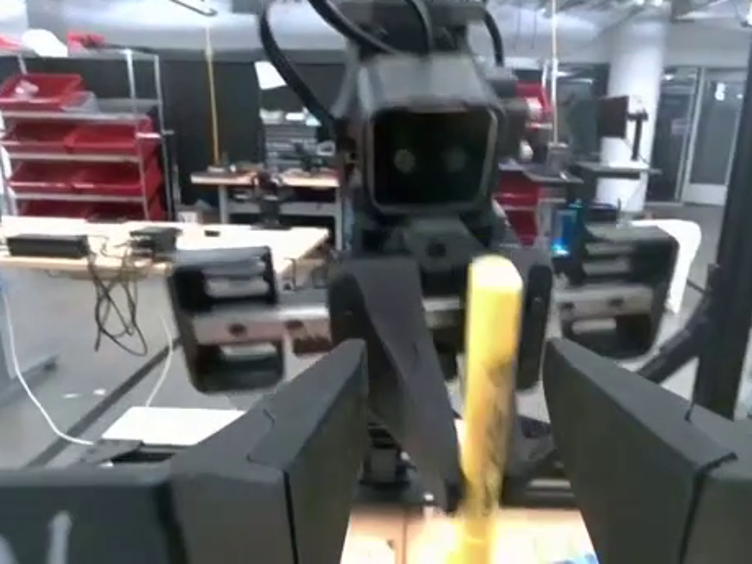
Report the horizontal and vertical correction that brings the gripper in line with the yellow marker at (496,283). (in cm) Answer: 0.6 right / 2.0 up
